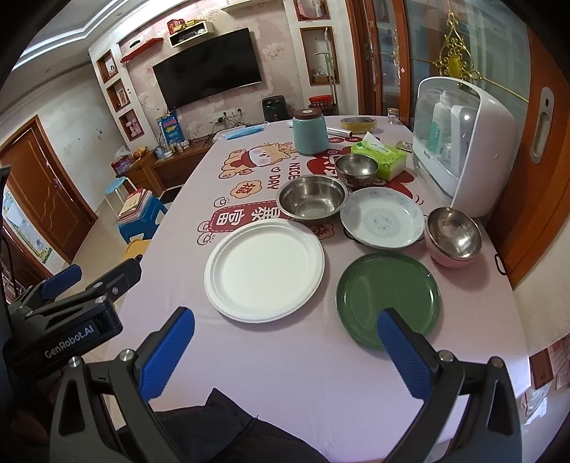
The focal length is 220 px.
> Between pixel (298, 203) and pixel (417, 392), what's the distance?
Options: 1.029 m | 0.457 m | 0.686 m
0.457 m
> Distance of pixel (331, 332) relative to pixel (304, 432)?
Options: 0.079 m | 0.160 m | 0.019 m | 0.039 m
0.160 m
> How far is pixel (298, 203) from where the picture was taken?
Options: 0.345 m | 0.491 m | 0.699 m | 0.995 m
0.491 m
> Compare the depth of pixel (331, 332) and pixel (417, 392). Which is farther?
Options: pixel (417, 392) | pixel (331, 332)
pixel (331, 332)
> Depth to pixel (458, 276), please.
Options: 1.496 m | 0.310 m | 3.286 m | 0.681 m
0.310 m
